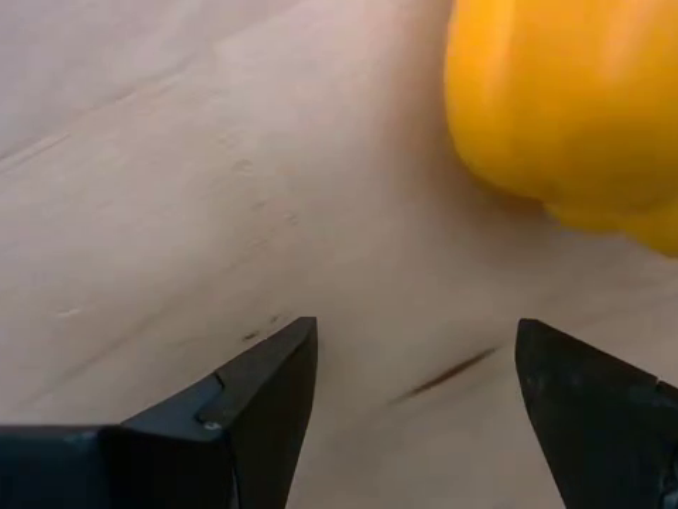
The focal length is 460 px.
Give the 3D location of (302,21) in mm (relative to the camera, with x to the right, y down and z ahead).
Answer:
(-8, -54, 107)

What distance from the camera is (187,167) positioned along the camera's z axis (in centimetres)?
10.7

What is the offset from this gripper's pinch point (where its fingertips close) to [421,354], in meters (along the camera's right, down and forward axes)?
(0.007, 0.006, 0.013)

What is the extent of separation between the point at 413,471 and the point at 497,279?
5.8cm

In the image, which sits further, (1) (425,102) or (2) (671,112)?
(1) (425,102)

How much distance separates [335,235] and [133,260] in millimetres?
47

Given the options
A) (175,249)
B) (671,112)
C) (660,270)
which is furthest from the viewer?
(660,270)

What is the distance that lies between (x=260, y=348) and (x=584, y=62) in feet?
0.24

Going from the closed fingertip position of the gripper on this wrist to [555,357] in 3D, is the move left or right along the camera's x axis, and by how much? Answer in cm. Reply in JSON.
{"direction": "right", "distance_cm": 2.4}

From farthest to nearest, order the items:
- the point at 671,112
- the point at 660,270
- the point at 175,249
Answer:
the point at 660,270, the point at 175,249, the point at 671,112

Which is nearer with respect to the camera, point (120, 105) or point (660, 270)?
point (120, 105)

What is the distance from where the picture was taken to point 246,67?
10.6cm

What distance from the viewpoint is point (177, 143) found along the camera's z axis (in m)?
0.11

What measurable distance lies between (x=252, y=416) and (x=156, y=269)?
0.06 metres

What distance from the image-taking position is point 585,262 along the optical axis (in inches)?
5.02

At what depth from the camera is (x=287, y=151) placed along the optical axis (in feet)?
0.36

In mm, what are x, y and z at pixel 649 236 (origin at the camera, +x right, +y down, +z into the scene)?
(63, -4, 89)

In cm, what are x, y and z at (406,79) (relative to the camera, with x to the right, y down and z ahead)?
(1.7, -4.3, 11.3)

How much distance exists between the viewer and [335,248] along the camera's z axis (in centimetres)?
11.5

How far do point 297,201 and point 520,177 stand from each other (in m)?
0.05

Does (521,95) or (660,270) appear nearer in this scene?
(521,95)

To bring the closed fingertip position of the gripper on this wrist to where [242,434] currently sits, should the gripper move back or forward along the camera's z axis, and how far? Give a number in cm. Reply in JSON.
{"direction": "back", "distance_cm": 4.6}

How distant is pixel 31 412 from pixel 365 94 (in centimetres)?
10.8

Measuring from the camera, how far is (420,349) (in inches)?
4.79

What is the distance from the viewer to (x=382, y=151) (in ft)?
0.37

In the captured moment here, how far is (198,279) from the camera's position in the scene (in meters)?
0.11

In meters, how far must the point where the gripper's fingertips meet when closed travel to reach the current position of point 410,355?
0.01
